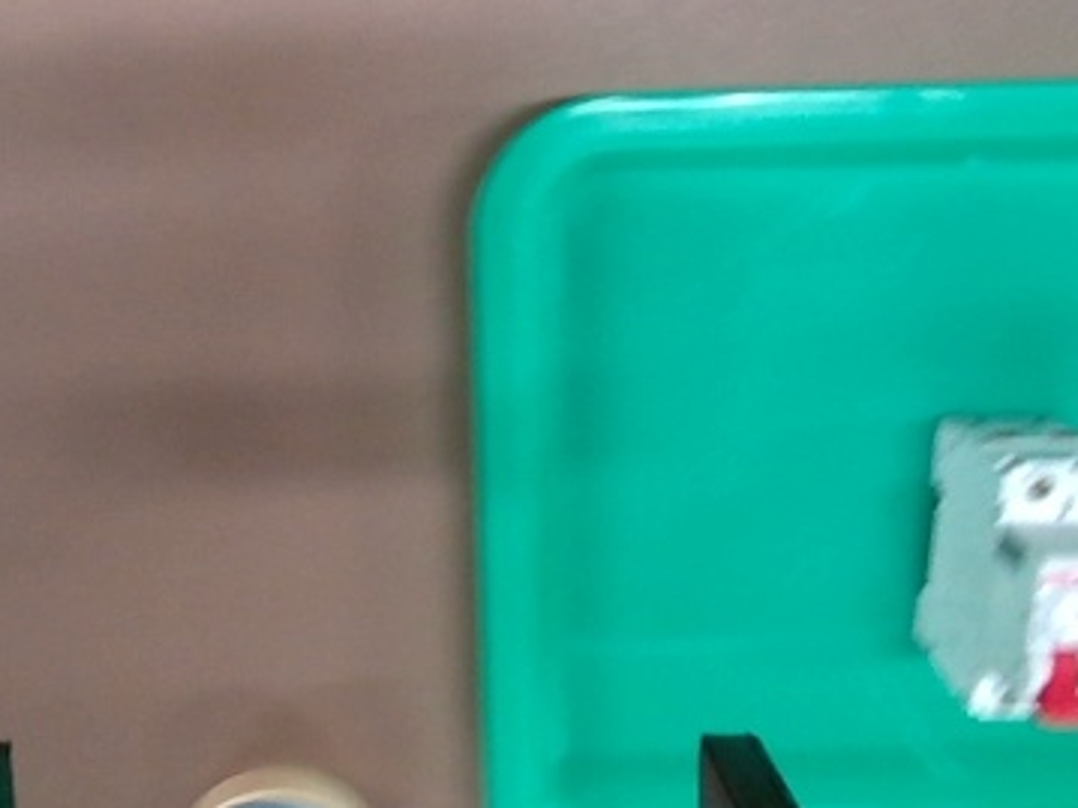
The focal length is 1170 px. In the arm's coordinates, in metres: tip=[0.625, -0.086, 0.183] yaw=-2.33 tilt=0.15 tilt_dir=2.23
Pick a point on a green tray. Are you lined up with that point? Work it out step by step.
Green tray: at (743, 292)
Going straight down, the gripper lands at: (403, 375)
Error right in the picture ≈ 0.099 m
Error up in the picture ≈ 0.024 m
Picture right, in the arm's axes = (cos(yaw), sin(yaw)) = (cos(-2.33), sin(-2.33)) = (-0.688, -0.725)
Picture up, in the arm's axes = (-sin(yaw), cos(yaw)) = (0.725, -0.688)
Move = error right * picture right + error up * picture up = 0.099 * (-0.688, -0.725) + 0.024 * (0.725, -0.688) = (-0.051, -0.088) m
New position = tip + move = (0.625, -0.086) + (-0.051, -0.088) = (0.574, -0.174) m
Distance to move = sqrt((-0.051)^2 + (-0.088)^2) = 0.102 m
Lined up (within 0.02 m)? 0.102 >= 0.02, so no
